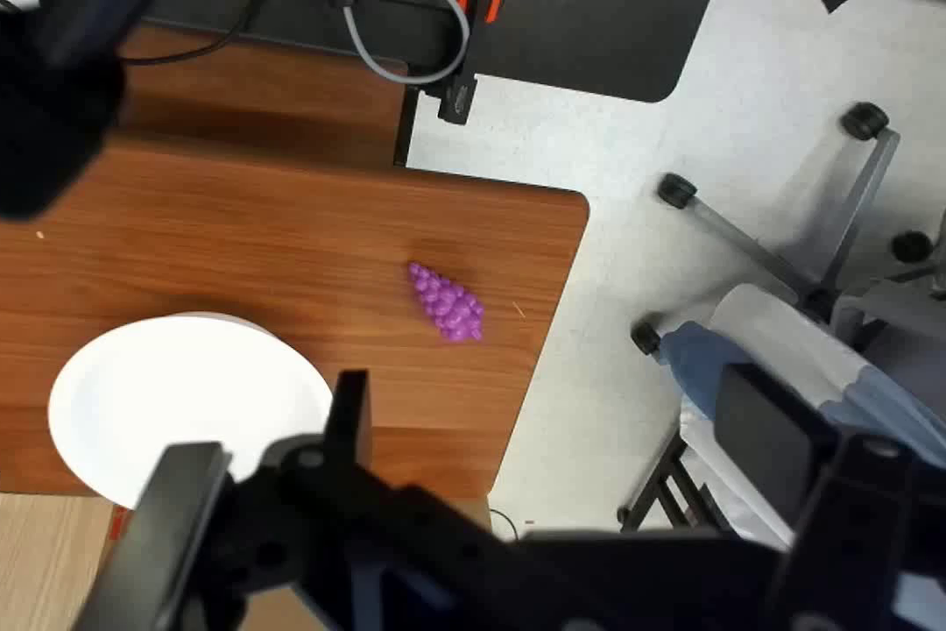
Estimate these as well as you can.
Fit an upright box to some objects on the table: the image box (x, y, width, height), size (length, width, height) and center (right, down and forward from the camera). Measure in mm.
- purple grape bunch: [408, 262, 76, 80], [74, 37, 39], [-23, -12, 515] mm

